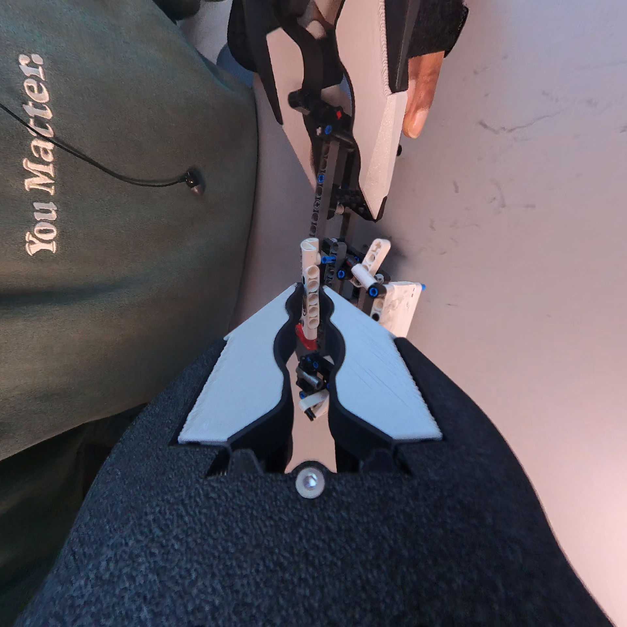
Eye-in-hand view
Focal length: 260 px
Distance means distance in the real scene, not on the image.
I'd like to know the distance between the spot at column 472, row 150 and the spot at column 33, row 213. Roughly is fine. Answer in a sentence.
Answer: A string stretched from the spot at column 472, row 150 to the spot at column 33, row 213 would measure 31 centimetres.
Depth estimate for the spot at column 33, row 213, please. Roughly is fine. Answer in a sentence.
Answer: The depth of the spot at column 33, row 213 is 19 centimetres.
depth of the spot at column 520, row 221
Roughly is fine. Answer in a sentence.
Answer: Measured from the camera, the spot at column 520, row 221 is 16 centimetres away.
